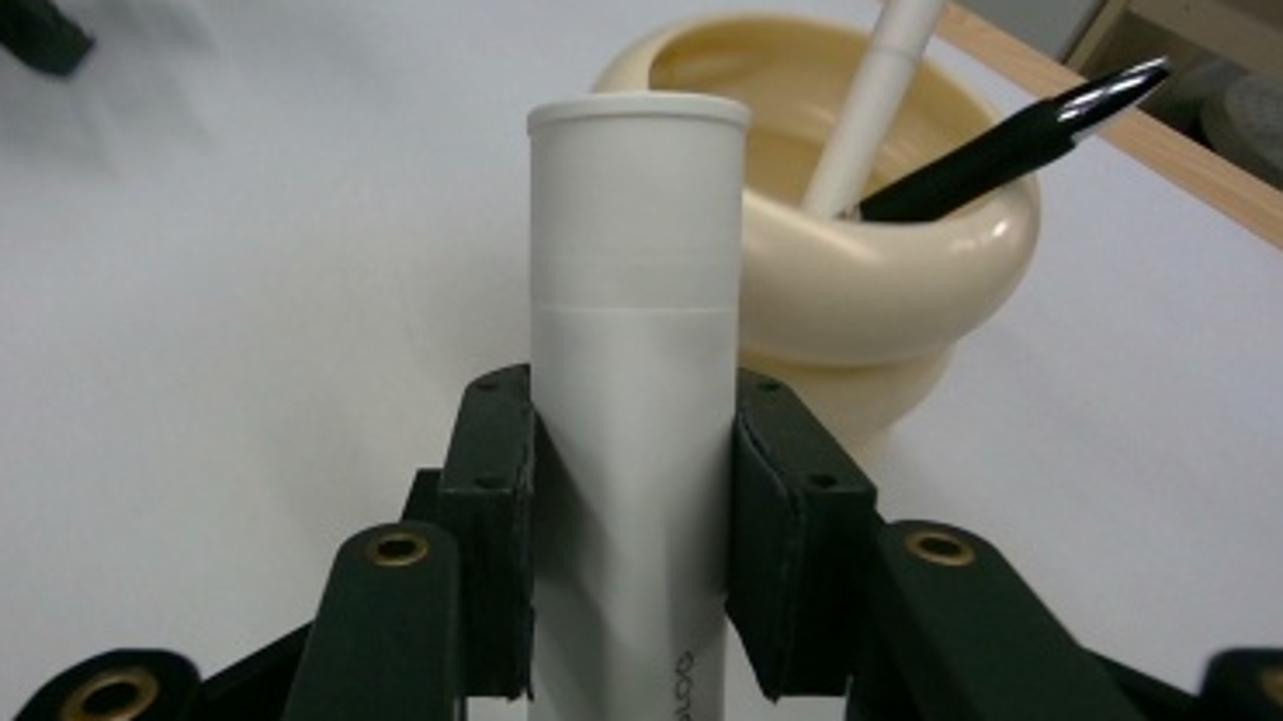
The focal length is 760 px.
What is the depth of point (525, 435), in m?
0.08
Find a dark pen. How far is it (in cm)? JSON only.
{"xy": [1052, 126], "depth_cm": 13.8}
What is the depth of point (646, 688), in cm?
8.6
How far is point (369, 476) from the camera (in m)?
0.20
